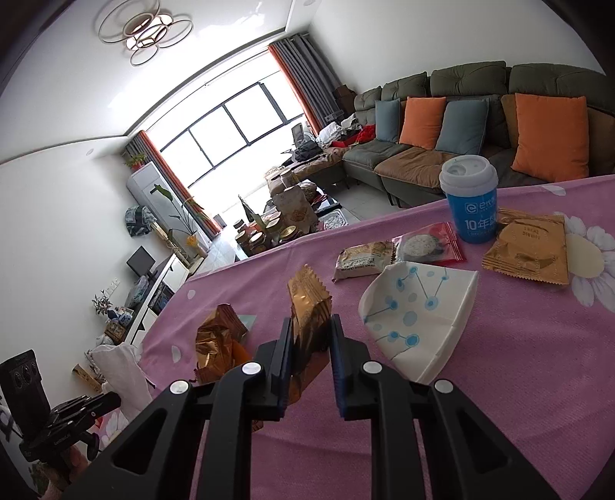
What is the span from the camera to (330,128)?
259.4 centimetres

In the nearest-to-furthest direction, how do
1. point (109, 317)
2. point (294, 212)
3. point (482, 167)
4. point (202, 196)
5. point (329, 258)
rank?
1. point (482, 167)
2. point (329, 258)
3. point (294, 212)
4. point (109, 317)
5. point (202, 196)

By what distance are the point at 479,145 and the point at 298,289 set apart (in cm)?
133.6

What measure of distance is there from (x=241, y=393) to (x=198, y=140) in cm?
530.8

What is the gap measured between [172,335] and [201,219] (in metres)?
3.571

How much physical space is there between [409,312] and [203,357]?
17.3cm

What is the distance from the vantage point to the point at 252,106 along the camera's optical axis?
3.928 m

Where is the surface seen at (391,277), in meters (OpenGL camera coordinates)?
(0.058, -0.008, -0.159)

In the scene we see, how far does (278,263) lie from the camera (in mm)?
341

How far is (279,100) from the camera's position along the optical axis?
12.954 feet

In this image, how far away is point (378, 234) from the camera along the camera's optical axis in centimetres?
27.2

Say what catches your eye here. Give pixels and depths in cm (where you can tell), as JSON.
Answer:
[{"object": "flattened paper cup", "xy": [415, 312], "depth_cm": 13.6}, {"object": "flat gold packet", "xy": [531, 250]}, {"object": "gold foil wrapper", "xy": [308, 308], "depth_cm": 10.8}]

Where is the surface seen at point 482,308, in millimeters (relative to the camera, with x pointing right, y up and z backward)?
(133, -32, -143)

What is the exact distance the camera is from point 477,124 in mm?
833

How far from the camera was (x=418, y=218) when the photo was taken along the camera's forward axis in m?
0.257

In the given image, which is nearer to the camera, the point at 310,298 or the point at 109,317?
the point at 310,298

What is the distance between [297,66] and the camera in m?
2.594

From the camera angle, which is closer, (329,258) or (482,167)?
(482,167)
